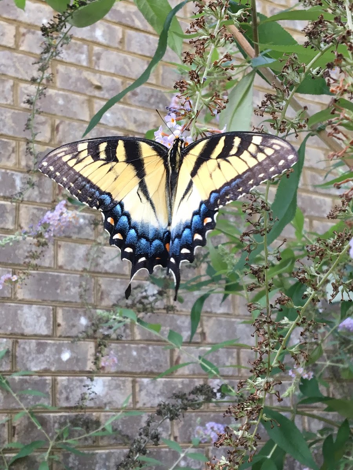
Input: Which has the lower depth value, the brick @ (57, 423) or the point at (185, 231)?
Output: the point at (185, 231)
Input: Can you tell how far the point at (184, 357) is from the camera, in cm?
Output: 199.3 cm
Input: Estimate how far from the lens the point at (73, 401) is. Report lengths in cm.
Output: 179.8 cm
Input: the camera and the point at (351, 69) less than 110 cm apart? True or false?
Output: true
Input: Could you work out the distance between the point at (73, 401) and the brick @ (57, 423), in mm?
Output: 66 mm
